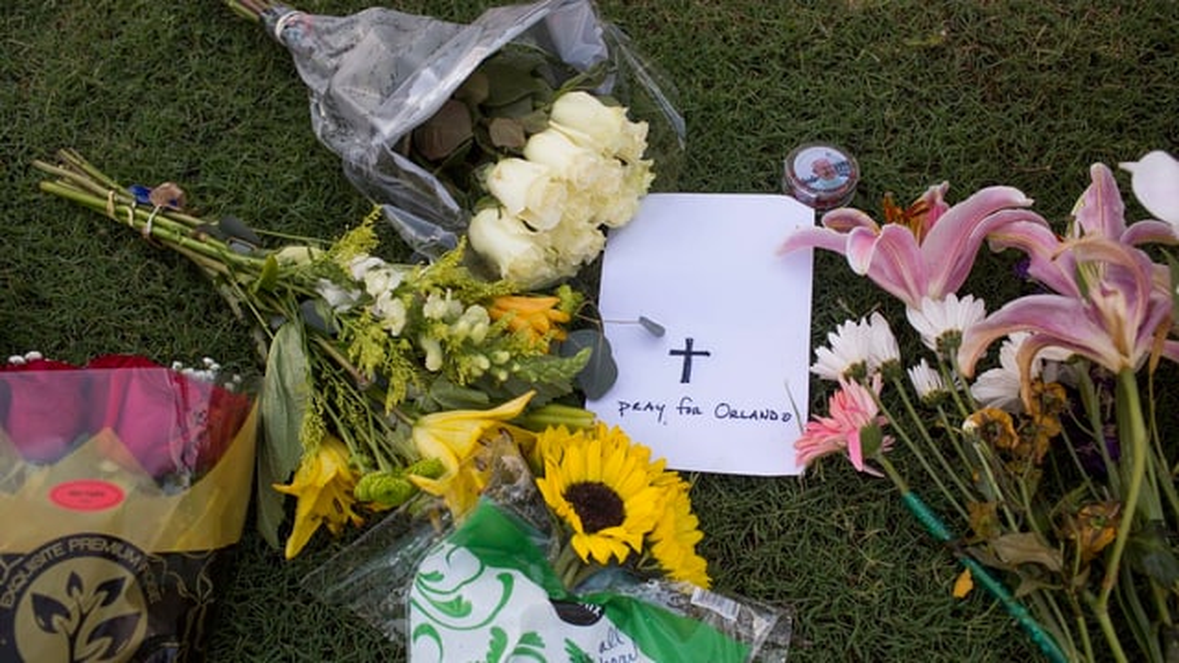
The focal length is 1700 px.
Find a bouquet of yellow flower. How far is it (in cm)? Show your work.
Location: (352, 350)
Edges: (43, 185), (551, 411)
Apparent size = √((551 − 43)² + (411 − 185)²) = 556 px
Real size ≈ 39.6 cm
Distance from the camera = focal length × real size ÷ apparent size = 1700 × 39.6 ÷ 556 = 121.1 cm
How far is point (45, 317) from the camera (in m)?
1.365
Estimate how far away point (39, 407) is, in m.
1.161
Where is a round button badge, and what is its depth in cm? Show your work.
Location: (820, 175)
Edges: (785, 170), (859, 181)
Apparent size = √((859 − 785)² + (181 − 170)²) = 75 px
Real size ≈ 5.8 cm
Distance from the camera = focal length × real size ÷ apparent size = 1700 × 5.8 ÷ 75 = 131.5 cm
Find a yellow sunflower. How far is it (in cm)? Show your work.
Location: (601, 490)
Edges: (564, 428), (638, 551)
Apparent size = √((638 − 564)² + (551 − 428)²) = 144 px
Real size ≈ 9.7 cm
Distance from the camera = focal length × real size ÷ apparent size = 1700 × 9.7 ÷ 144 = 114.5 cm
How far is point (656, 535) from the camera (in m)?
1.144
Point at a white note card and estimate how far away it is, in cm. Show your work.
Location: (712, 330)
Edges: (704, 194), (715, 470)
Apparent size = √((715 − 704)² + (470 − 194)²) = 276 px
Real size ≈ 21.4 cm
Distance from the camera = focal length × real size ÷ apparent size = 1700 × 21.4 ÷ 276 = 131.8 cm
